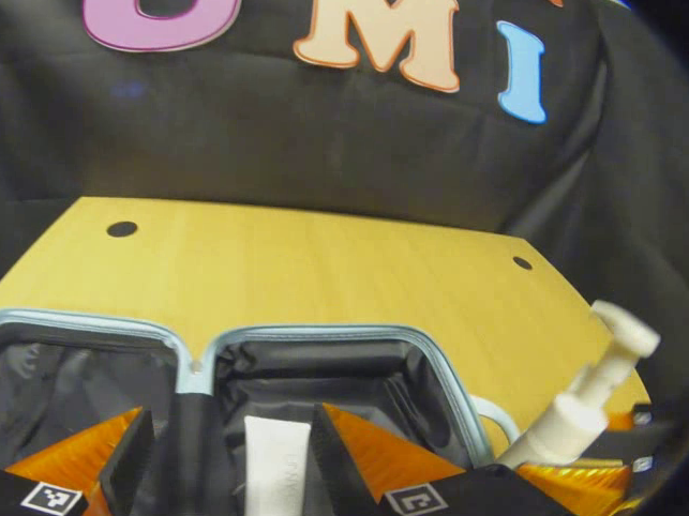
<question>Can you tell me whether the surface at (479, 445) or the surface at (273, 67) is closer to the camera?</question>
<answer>Checking the surface at (479, 445) against the surface at (273, 67), the one with less depth is the surface at (479, 445).</answer>
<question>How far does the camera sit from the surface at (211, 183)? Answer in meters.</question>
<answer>The camera sees the surface at (211, 183) at a depth of 0.599 meters.</answer>
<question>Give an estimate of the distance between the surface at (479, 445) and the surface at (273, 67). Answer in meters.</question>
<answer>The distance separating the surface at (479, 445) and the surface at (273, 67) is roughly 0.617 meters.</answer>
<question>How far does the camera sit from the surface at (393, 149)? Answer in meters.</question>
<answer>In camera coordinates, the surface at (393, 149) has a depth of 0.645 meters.</answer>
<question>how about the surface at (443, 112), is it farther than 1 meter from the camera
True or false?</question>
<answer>False.</answer>
